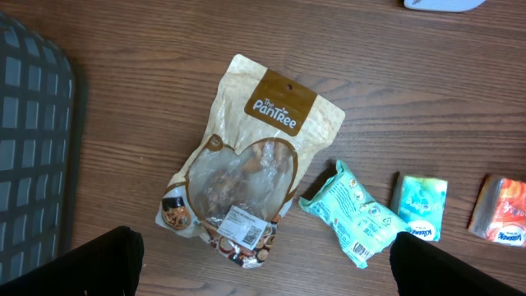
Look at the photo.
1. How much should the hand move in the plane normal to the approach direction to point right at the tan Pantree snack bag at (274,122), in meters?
The gripper should go 0.013 m to the right and 0.036 m down.
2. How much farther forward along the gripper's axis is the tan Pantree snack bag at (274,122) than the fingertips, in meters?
Estimated 0.216 m.
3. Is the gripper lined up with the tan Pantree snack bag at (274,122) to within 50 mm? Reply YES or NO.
YES
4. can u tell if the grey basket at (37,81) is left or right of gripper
Going by the photo, left.
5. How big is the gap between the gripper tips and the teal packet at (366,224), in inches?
9.9 in.
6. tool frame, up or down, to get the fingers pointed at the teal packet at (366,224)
To aim directly at the teal packet at (366,224), the end effector must shift, in its own frame, down.
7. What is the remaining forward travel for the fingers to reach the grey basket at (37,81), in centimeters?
18.0 cm more.
